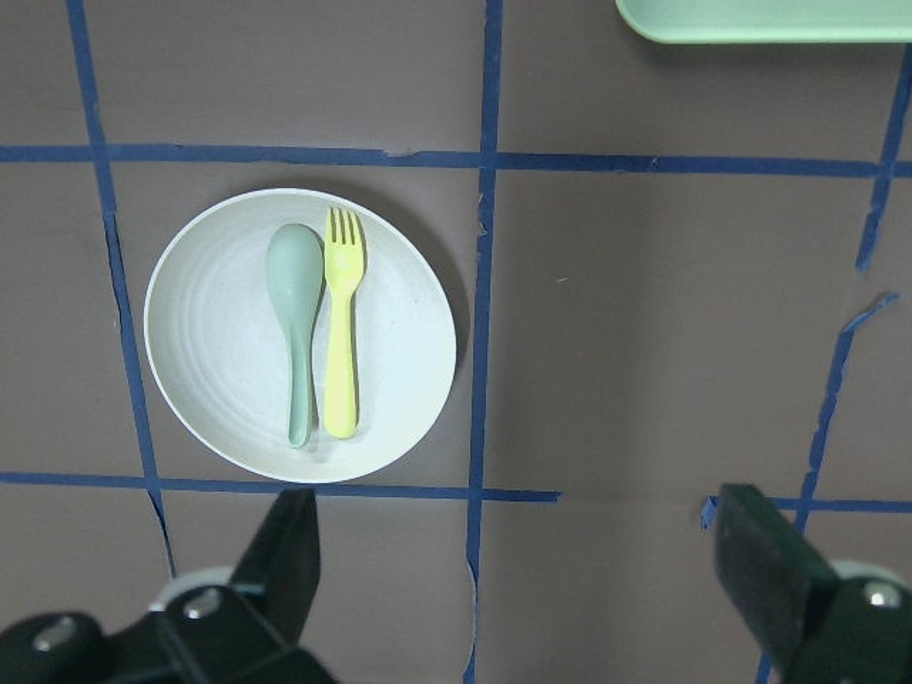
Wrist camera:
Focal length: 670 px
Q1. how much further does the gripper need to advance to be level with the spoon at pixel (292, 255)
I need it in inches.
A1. 10.1 in.

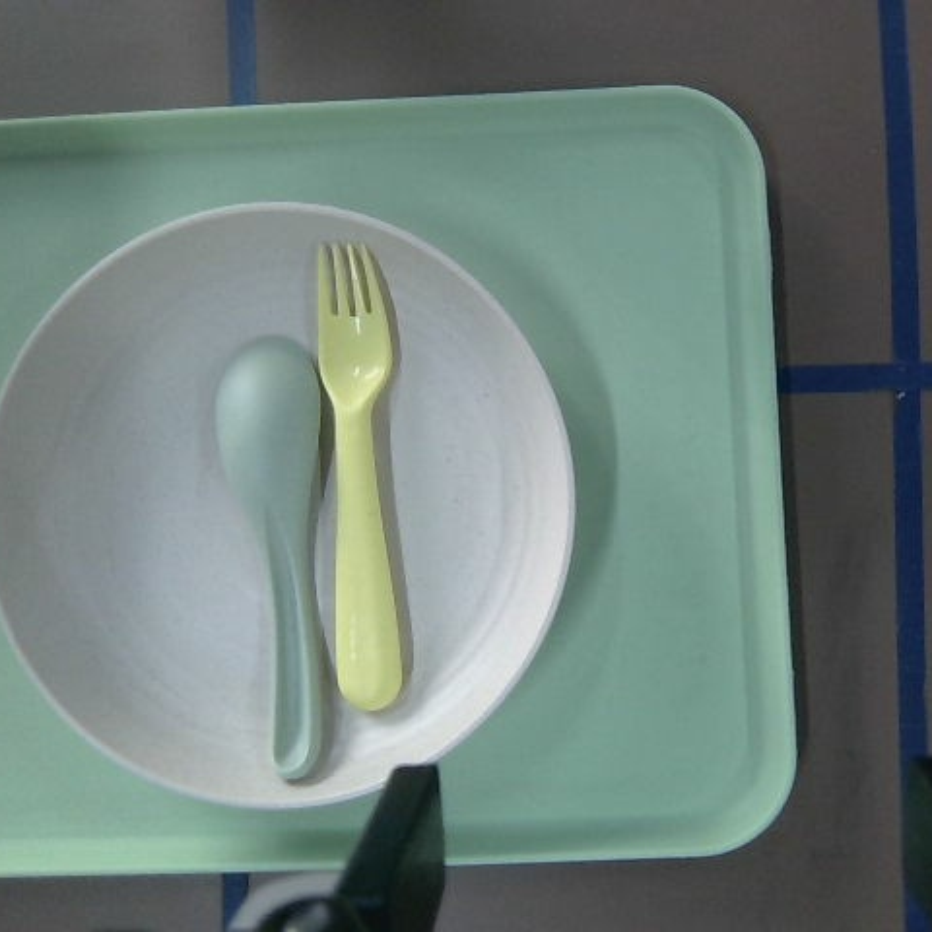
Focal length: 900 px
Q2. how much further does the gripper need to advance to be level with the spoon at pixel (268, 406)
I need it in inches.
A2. 6.0 in.

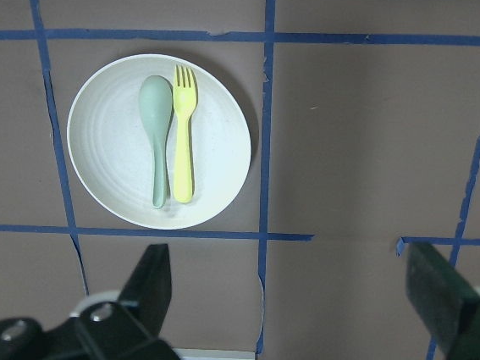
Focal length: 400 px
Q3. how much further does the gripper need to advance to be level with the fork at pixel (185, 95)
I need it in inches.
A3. 10.5 in.

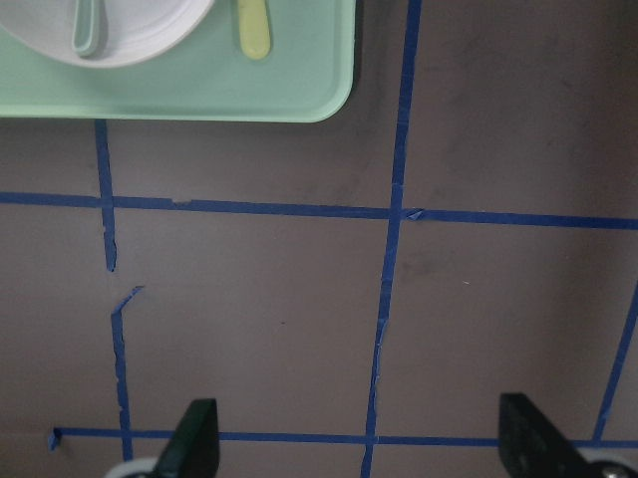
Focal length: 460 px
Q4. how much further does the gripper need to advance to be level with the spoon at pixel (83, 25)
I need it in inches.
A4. 8.0 in.

